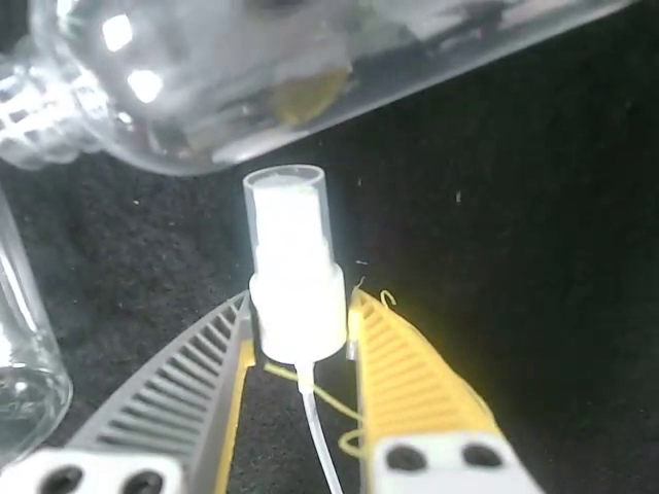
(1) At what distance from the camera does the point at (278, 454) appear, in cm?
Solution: about 15.3 centimetres
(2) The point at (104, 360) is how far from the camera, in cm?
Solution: about 13.7 centimetres
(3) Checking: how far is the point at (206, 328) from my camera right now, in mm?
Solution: about 108 millimetres
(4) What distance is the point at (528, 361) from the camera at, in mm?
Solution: about 140 millimetres
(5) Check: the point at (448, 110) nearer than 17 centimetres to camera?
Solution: yes
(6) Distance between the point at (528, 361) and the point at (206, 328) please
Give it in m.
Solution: about 0.095 metres
